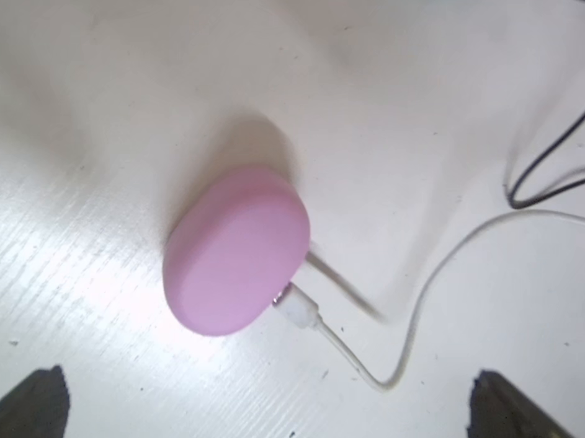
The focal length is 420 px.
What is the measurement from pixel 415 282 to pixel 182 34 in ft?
0.497

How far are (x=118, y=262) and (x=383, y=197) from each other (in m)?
0.111

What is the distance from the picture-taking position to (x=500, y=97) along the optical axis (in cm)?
19.0

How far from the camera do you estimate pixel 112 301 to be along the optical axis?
0.158m

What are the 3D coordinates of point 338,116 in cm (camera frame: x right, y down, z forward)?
(1.8, -3.9, 16.3)

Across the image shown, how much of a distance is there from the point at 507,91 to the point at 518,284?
0.103 meters

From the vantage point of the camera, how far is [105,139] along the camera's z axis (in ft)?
0.442

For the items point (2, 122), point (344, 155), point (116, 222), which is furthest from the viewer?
point (344, 155)

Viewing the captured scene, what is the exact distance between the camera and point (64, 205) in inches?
5.43

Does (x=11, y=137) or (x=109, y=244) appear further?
(x=109, y=244)

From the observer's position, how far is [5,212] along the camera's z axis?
0.132m

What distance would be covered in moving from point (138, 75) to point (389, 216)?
0.120m

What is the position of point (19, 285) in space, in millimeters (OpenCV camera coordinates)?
(-95, 21, 142)

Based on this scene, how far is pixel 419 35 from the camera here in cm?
16.4

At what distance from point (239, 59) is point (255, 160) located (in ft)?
0.119

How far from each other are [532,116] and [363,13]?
104mm

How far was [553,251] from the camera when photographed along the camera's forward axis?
242mm

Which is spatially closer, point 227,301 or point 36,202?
point 36,202

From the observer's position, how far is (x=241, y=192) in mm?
146

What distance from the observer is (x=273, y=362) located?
0.197m

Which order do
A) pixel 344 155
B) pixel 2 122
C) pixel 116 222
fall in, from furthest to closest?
pixel 344 155
pixel 116 222
pixel 2 122

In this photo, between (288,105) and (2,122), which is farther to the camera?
(288,105)

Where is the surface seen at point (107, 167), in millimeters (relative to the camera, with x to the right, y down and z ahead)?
(-64, -17, 138)
